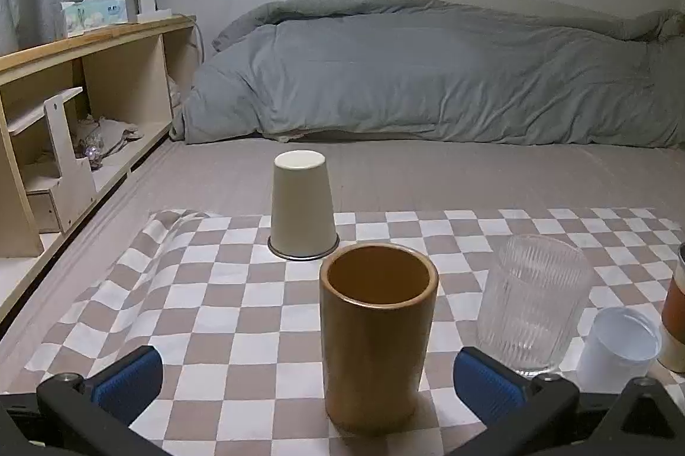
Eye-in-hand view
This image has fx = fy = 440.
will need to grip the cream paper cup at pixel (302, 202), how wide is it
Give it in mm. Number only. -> 67
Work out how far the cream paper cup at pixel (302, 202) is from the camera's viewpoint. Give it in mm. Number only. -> 471
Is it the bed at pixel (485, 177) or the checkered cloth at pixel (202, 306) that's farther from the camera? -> bed
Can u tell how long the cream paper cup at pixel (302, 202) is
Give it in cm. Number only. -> 12.3
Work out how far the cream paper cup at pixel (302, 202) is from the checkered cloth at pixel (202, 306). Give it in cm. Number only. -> 15.2
